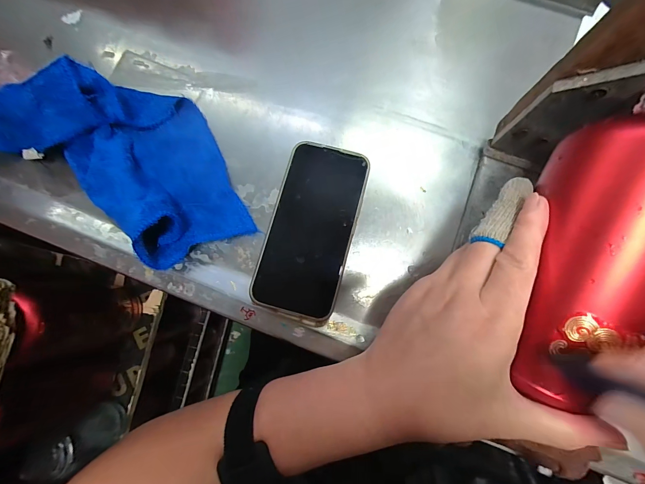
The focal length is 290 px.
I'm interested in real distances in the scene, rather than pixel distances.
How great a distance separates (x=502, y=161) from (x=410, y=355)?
208 millimetres

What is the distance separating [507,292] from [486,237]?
0.124 ft

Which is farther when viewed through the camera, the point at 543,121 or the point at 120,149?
the point at 120,149

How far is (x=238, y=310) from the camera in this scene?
0.842 feet

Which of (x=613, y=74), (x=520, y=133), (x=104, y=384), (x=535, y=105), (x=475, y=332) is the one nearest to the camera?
(x=475, y=332)

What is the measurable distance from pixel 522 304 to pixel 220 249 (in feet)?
0.777

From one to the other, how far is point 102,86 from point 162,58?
7.4 centimetres

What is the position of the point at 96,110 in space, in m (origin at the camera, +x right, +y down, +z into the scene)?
(-0.214, -0.124, 0.273)

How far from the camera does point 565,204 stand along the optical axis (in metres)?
0.171

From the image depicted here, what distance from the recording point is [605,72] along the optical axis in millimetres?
176

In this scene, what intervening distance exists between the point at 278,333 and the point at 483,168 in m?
0.238

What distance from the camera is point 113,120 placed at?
0.285m

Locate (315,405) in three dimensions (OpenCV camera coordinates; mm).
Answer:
(-5, 102, 181)

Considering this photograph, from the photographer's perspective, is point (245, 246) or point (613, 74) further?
point (245, 246)

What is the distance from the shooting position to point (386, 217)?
273 millimetres

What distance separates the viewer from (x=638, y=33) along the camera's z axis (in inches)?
6.09

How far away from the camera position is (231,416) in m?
0.198

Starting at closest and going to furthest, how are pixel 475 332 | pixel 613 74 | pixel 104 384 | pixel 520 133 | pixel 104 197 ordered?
pixel 475 332
pixel 613 74
pixel 520 133
pixel 104 197
pixel 104 384

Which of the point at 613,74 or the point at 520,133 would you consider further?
the point at 520,133

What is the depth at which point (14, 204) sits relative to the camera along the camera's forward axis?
281mm

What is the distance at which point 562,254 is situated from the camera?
16.9 cm

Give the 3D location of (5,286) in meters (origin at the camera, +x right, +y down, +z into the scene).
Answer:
(-0.255, 0.036, 0.233)

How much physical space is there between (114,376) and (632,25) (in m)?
0.614
